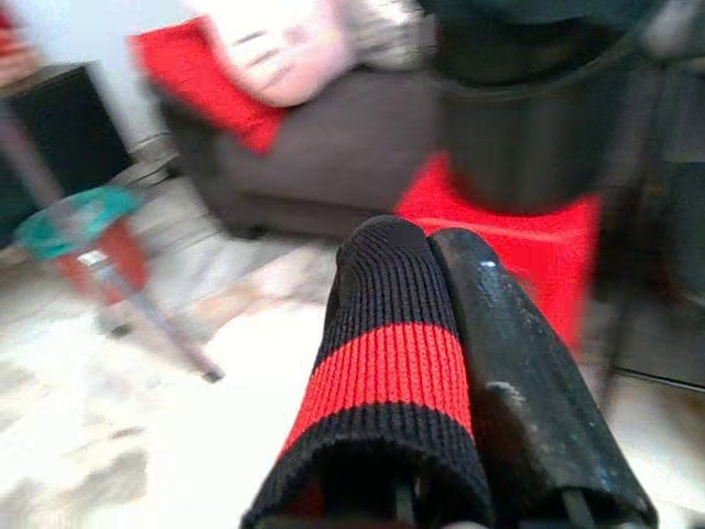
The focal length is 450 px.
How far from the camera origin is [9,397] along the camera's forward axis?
1082 millimetres

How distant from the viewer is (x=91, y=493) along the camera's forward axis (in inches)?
34.10

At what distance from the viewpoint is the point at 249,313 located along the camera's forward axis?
1.181 metres

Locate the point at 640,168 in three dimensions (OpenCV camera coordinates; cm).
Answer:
(52.2, -16.6, 81.0)

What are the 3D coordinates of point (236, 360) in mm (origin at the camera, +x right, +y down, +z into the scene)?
(-281, 243, 1065)

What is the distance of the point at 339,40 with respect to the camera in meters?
1.087

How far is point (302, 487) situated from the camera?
2.50 inches

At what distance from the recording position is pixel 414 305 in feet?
0.203

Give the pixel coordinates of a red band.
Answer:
(386, 365)

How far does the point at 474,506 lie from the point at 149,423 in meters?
1.060

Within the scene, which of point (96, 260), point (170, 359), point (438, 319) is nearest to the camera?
point (438, 319)

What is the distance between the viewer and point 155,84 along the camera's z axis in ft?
3.378

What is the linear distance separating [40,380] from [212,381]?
0.465 metres

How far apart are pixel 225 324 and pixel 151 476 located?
394 mm

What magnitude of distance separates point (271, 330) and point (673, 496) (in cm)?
86.0

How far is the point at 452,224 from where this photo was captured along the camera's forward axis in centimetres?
67.2

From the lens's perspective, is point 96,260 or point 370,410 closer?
point 370,410

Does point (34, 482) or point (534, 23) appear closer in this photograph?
point (534, 23)
